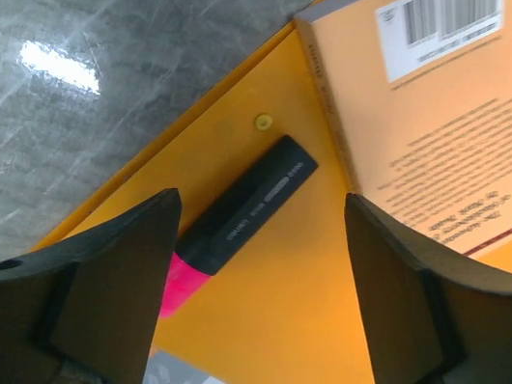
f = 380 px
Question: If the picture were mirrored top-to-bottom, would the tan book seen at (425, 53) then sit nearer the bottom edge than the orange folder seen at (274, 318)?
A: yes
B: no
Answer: A: yes

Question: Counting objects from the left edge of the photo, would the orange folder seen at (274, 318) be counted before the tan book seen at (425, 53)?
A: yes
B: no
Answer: A: yes

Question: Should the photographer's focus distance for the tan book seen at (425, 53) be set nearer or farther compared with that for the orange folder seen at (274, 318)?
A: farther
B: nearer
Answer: B: nearer

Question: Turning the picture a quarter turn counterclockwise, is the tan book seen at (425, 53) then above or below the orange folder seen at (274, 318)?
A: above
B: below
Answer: A: above

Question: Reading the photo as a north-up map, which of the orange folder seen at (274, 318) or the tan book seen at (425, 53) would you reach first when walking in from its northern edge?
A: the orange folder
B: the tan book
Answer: B: the tan book

